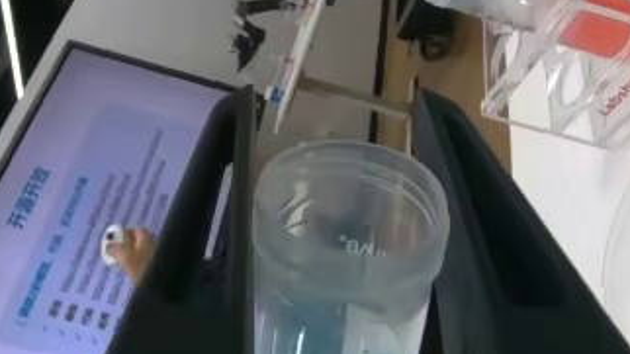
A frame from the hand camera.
Find the distance between point 560,220 and the camera.

around 0.36 m

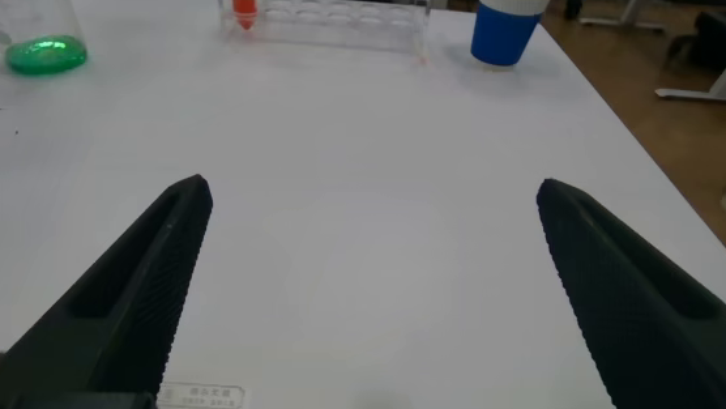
Find the distance between point 345,150 and the camera.

around 0.37 m

